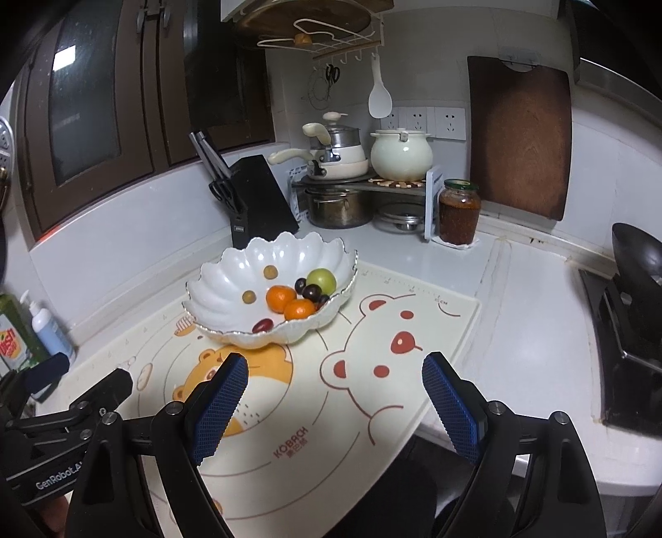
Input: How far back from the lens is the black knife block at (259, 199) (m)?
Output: Approximately 0.549 metres
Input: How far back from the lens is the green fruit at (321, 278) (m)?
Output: Approximately 0.390 metres
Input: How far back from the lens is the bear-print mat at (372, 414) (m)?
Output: Approximately 0.245 metres
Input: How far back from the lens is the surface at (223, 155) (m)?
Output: Approximately 0.579 metres
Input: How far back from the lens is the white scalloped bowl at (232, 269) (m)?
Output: Approximately 0.466 metres
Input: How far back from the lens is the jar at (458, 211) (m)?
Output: Approximately 0.498 metres
